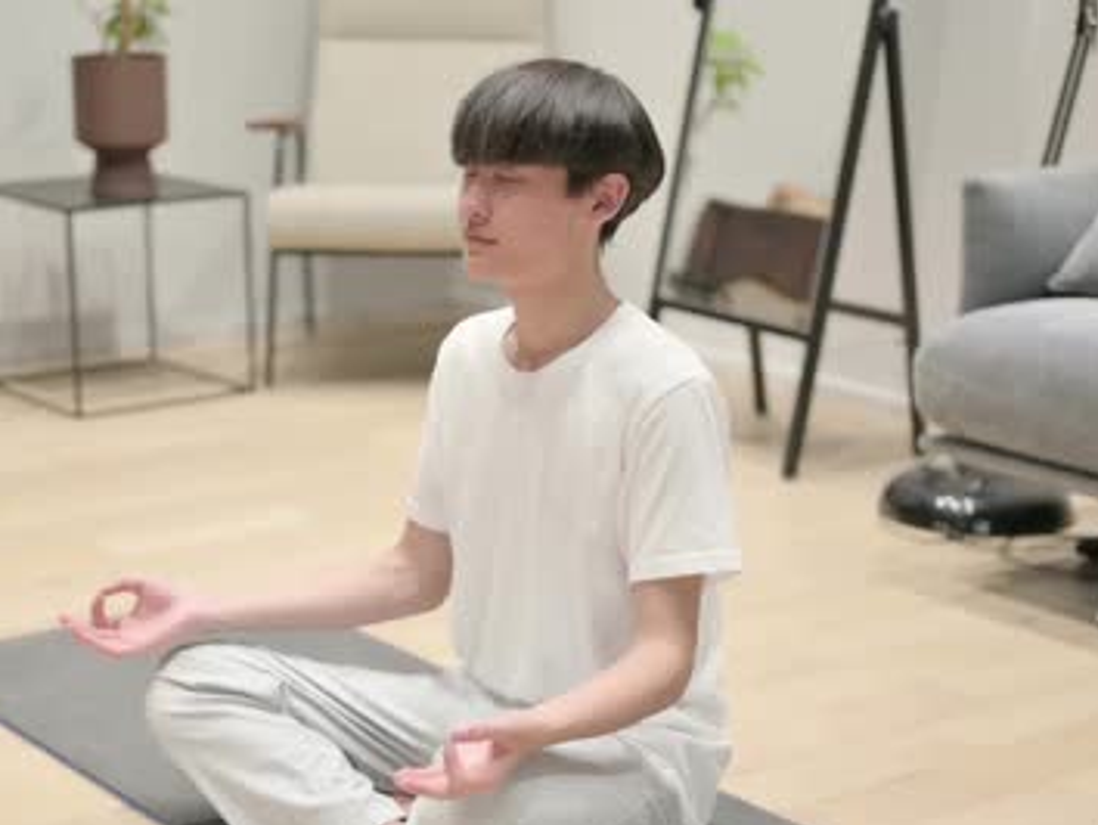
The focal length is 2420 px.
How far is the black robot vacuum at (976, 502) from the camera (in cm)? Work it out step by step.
Opposite edges: (887, 481), (1064, 530)
Actual span: about 28.6 cm
Span in the image = sqrt((1064 - 887)^2 + (530 - 481)^2) = 184 px
Distance from the camera = focal length * actual span / span in the image = 2420 * 28.6 / 184 = 376.2 cm
